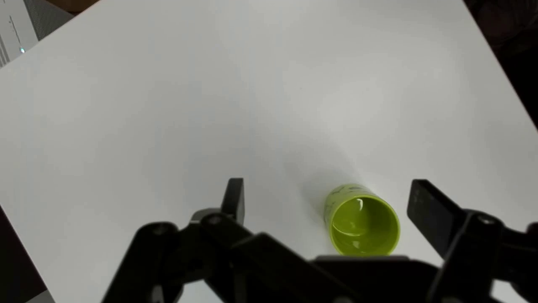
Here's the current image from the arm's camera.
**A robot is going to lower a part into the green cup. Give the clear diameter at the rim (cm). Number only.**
8.0

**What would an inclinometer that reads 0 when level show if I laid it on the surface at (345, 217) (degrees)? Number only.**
3

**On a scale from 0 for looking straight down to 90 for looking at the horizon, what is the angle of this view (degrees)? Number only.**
7

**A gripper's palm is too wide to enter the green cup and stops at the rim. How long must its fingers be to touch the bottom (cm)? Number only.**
7.8

